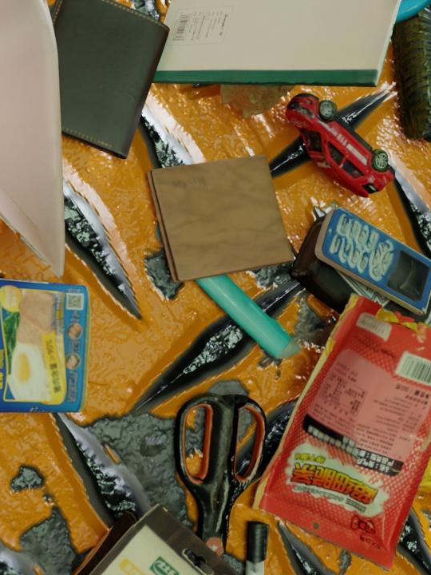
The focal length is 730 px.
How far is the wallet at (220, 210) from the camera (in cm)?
63.1
